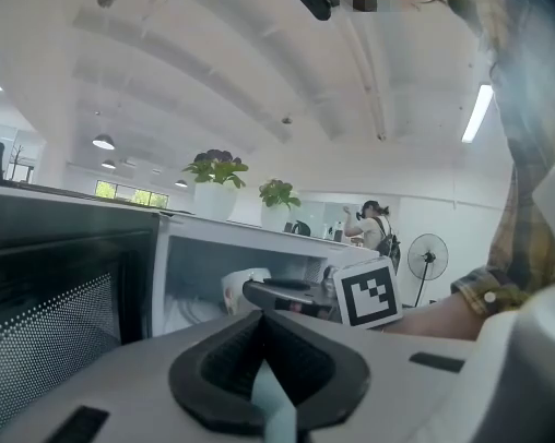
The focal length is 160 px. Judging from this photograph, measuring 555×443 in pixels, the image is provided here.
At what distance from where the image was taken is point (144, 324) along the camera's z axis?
14.9 centimetres

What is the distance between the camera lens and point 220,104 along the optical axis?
3.103m

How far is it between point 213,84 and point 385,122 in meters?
3.385

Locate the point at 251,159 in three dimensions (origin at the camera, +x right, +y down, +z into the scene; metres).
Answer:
(-0.809, -2.017, 5.120)

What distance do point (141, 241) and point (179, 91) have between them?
4.173m

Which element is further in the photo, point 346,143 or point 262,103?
point 346,143

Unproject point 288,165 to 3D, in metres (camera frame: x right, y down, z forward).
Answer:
(0.332, -1.558, 4.443)

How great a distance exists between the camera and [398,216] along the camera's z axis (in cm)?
304.1

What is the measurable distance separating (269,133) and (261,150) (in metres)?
0.947

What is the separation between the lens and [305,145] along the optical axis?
4197 mm

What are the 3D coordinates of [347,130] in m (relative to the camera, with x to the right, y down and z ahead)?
(1.600, -2.027, 3.318)

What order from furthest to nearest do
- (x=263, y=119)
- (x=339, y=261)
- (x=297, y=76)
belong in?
(x=263, y=119) > (x=297, y=76) > (x=339, y=261)

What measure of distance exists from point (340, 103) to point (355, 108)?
30.6 centimetres

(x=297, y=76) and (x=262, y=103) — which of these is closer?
(x=297, y=76)

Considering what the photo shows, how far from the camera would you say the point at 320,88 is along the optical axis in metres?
2.431

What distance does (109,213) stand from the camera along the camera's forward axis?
0.276 ft

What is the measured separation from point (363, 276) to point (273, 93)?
368.8cm

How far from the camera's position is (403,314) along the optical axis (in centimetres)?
13.8

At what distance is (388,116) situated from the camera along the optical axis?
2424mm

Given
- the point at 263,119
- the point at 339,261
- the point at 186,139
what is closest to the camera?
the point at 339,261

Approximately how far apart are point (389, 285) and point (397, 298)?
1.7cm

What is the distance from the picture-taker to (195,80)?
2400mm

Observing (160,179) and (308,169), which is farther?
(160,179)
